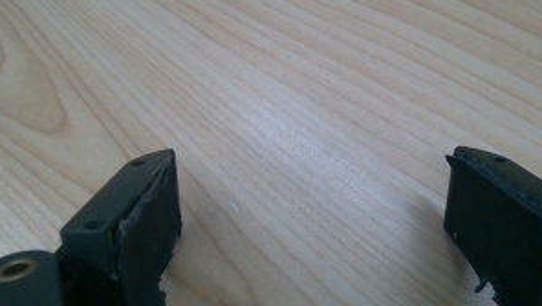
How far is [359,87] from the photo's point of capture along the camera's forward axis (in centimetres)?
13.1

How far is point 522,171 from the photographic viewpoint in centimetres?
7.7

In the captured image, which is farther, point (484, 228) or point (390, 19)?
point (390, 19)

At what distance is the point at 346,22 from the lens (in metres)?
0.14

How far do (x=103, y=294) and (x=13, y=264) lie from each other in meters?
0.01

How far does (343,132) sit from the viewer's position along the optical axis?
0.12 metres

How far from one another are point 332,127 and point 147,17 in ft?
0.26

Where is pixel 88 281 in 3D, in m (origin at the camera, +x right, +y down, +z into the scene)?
(-0.029, 0.021, 0.065)

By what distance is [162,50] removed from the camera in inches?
5.41

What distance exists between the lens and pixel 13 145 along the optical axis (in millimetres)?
124

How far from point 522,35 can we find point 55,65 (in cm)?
16.3

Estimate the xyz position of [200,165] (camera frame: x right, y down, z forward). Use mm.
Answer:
(-21, 4, 118)

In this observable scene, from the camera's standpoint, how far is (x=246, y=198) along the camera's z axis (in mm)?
116

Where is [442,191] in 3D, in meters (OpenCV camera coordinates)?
(0.050, 0.011, 0.116)

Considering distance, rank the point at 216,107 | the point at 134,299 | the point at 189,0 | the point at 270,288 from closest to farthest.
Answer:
the point at 134,299
the point at 270,288
the point at 216,107
the point at 189,0

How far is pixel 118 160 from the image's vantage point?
0.396 feet

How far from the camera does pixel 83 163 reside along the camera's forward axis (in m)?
0.12

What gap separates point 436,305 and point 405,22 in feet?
0.31

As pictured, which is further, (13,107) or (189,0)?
(189,0)

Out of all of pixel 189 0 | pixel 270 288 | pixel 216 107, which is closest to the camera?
pixel 270 288

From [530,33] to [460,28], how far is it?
2.5 cm

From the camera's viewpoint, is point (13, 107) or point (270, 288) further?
point (13, 107)

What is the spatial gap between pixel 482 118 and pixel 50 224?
0.441 feet
